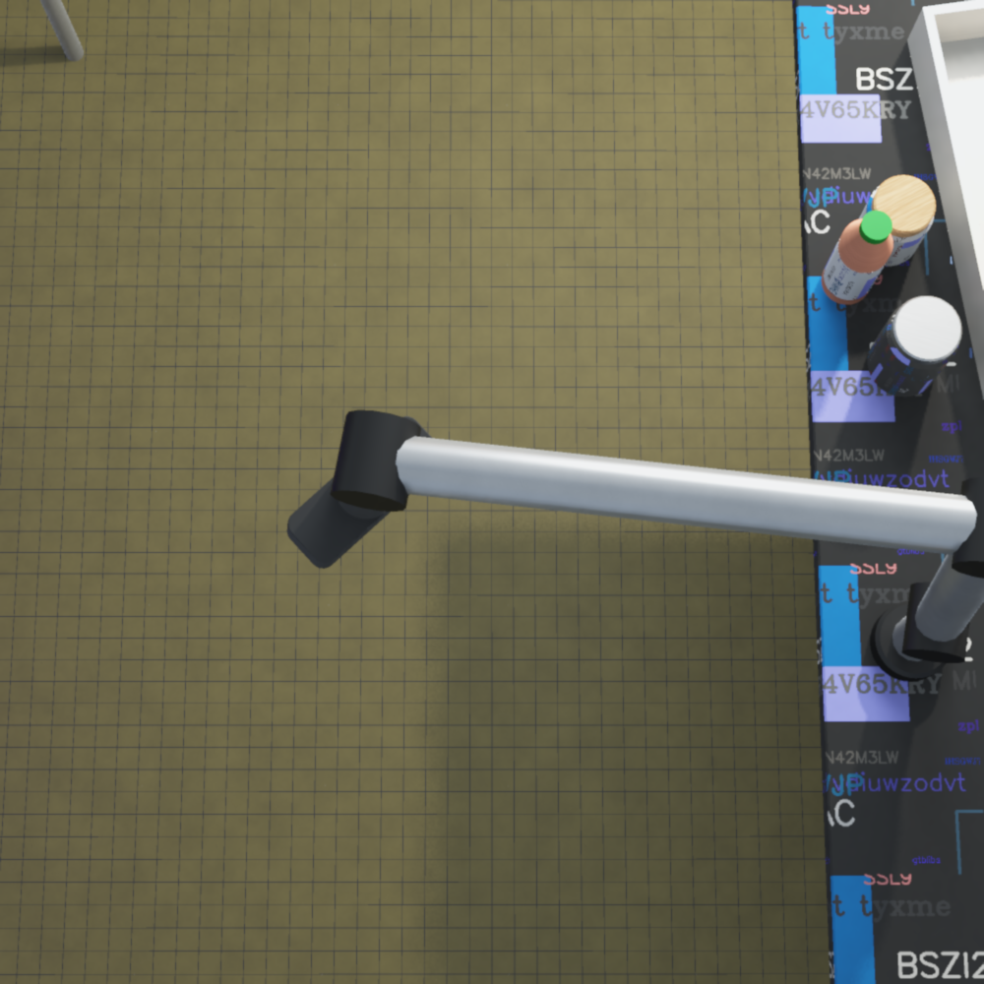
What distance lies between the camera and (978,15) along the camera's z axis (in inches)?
79.70

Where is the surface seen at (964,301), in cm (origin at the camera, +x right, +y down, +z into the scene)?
(49.0, -19.7, 200.9)

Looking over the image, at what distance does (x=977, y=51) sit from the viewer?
207.5 centimetres

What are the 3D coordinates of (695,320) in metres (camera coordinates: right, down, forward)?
(0.306, -0.258, 2.918)

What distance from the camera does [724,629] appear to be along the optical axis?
2.813 m

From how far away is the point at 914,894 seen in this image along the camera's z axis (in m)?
1.879

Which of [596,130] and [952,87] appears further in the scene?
[596,130]

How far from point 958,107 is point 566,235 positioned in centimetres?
96.6

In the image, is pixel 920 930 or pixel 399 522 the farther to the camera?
pixel 399 522

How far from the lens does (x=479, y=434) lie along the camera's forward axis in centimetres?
287.6

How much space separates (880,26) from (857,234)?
32.9 cm

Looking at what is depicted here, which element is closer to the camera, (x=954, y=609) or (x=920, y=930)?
(x=954, y=609)

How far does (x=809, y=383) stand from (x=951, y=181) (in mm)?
252

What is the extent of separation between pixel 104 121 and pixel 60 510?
2.014 ft

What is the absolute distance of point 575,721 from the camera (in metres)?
2.781

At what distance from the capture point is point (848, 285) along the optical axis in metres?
1.960

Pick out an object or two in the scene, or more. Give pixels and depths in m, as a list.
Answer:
- jar (914,345): 1.875 m

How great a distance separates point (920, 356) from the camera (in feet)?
6.144
